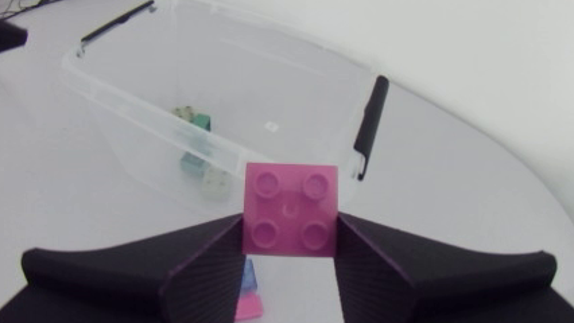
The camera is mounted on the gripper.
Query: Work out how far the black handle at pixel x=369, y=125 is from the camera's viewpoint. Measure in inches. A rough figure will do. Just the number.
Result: 9
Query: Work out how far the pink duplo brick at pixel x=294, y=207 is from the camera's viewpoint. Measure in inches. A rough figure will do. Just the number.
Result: 4
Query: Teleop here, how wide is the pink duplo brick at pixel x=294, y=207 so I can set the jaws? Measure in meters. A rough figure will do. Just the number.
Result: 0.03
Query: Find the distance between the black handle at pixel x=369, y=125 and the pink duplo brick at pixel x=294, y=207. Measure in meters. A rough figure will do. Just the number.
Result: 0.14
